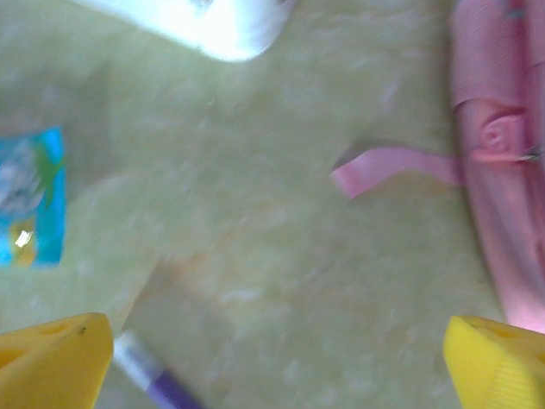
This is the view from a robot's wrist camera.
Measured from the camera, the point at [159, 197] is 24 cm away.
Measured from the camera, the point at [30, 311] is 22 cm away.
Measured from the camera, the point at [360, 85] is 28 cm away.
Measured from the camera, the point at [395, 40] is 30 cm away.
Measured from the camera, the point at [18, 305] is 22 cm away.
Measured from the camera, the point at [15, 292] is 22 cm away.
